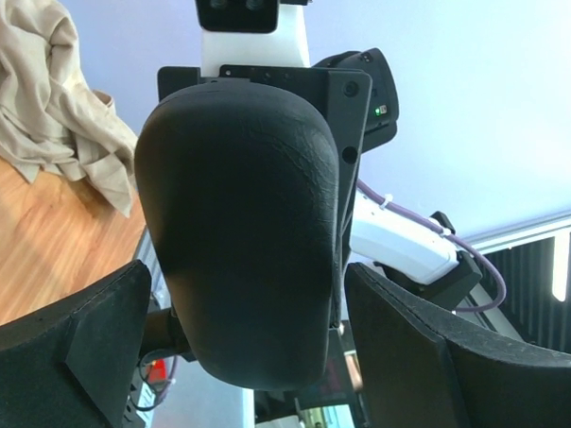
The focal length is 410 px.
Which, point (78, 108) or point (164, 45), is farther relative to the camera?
point (164, 45)

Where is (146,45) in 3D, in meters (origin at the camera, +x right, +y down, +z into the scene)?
(-0.220, -0.265, 0.623)

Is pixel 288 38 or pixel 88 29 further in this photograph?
pixel 88 29

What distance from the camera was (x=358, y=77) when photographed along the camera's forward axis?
0.677 feet

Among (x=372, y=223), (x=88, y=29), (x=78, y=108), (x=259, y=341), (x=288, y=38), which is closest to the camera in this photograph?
(x=259, y=341)

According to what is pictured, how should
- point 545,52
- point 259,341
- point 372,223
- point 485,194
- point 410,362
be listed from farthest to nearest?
point 485,194 > point 545,52 > point 372,223 > point 259,341 > point 410,362

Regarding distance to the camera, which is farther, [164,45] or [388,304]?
[164,45]

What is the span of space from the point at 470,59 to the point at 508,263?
375.5 cm

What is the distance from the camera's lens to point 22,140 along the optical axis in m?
0.39

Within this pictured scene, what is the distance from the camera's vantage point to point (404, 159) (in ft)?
2.54

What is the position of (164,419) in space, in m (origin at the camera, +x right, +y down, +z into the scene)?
(-0.170, 0.285, 0.551)

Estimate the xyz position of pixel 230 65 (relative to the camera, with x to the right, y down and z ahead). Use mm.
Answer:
(-30, -80, 217)

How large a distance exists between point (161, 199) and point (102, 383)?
51 mm

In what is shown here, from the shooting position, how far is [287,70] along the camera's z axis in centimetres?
21.1

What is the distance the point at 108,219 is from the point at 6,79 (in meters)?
0.23

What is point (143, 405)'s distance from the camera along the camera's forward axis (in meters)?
0.50

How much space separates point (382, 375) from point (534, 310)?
4.10m

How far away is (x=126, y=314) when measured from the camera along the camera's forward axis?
11.4 cm

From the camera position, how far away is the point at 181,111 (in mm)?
105

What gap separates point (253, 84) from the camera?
11.3 centimetres

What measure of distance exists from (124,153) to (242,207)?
17.67 inches

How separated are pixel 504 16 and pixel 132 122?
62.1 cm

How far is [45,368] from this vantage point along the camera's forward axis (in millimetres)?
69
